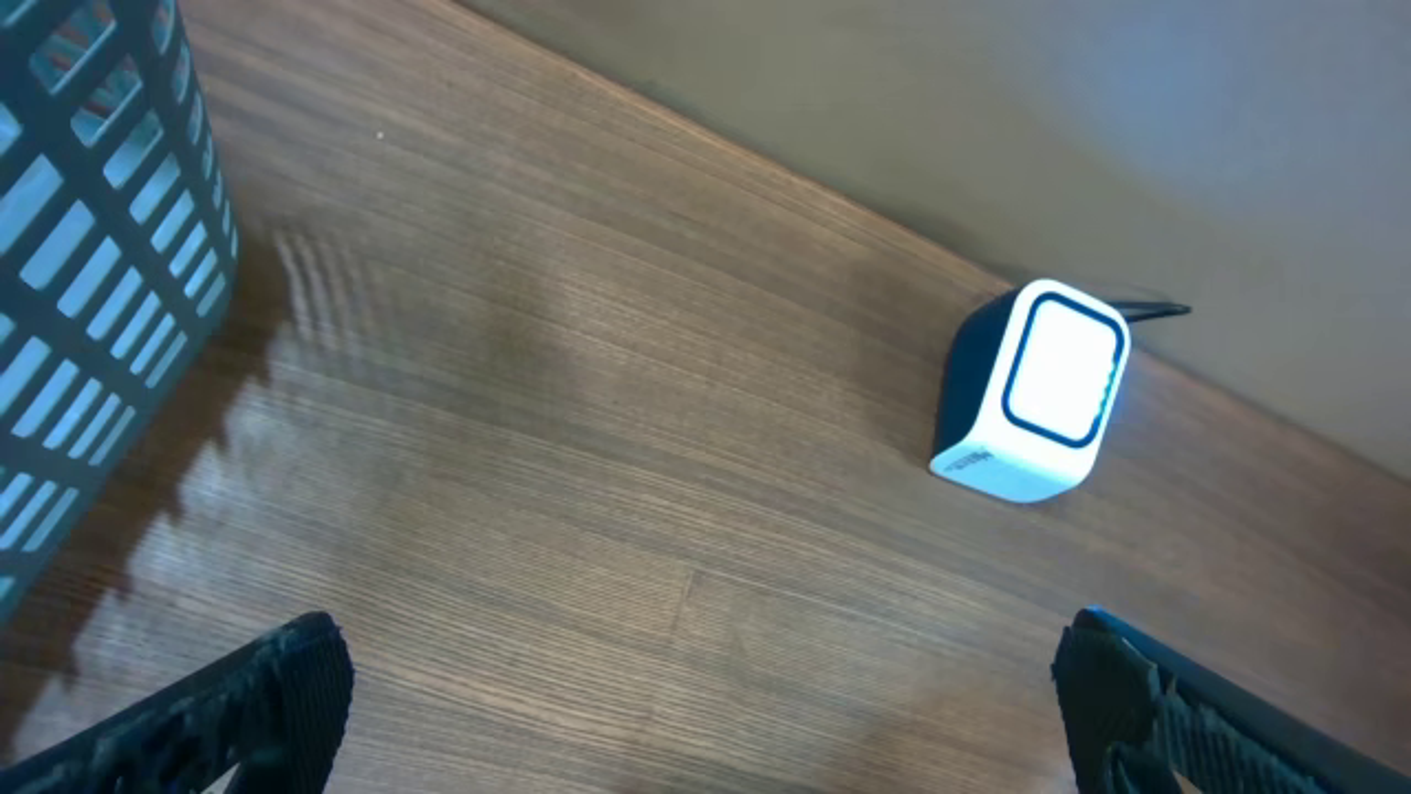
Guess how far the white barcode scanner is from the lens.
42.5 cm
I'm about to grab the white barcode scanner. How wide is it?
10.1 cm
